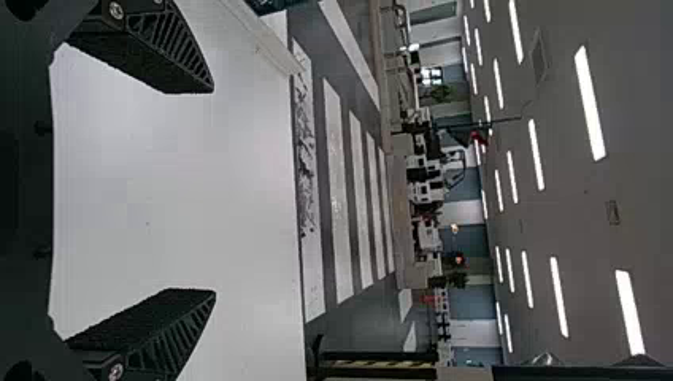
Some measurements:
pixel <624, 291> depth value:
343 cm.
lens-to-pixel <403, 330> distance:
661 cm.
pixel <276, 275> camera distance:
63 cm.
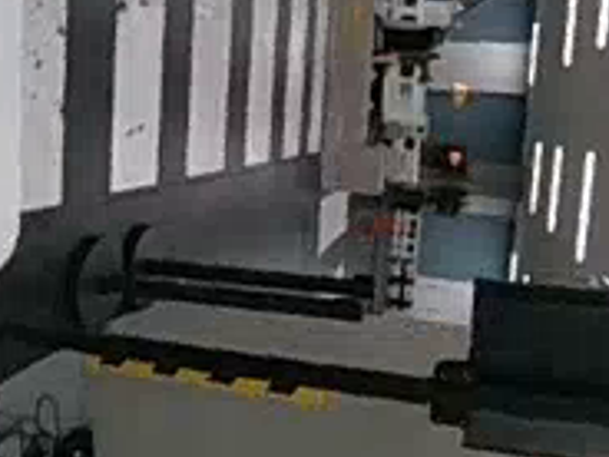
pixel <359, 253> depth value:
1023 cm.
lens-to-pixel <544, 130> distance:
1144 cm.
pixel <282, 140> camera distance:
482 cm.
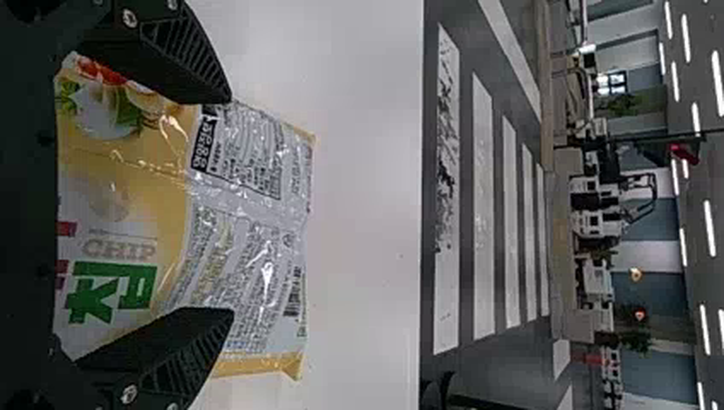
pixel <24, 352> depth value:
10 cm.
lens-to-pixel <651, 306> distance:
1109 cm.
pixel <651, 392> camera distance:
1094 cm.
